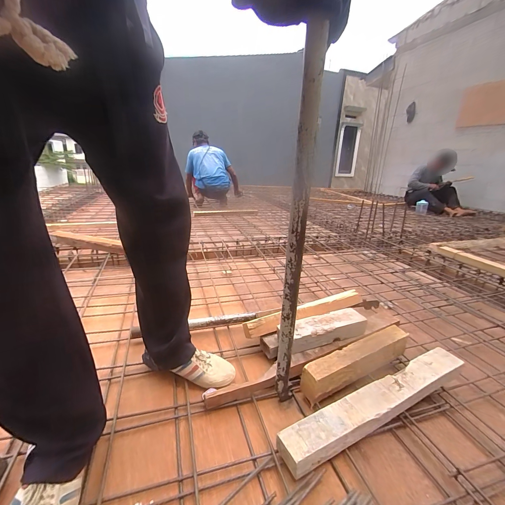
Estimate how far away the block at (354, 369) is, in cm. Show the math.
Edge pixels: (300, 390), (406, 332)
Actual size ≈ 31.3 cm
Size in pixels = √((406 - 300)² + (390 - 332)²) = 121 px
Focal length ≈ 260 px
Distance = focal length · actual size / size in pixels = 260 · 31.3 / 121 = 67.3 cm
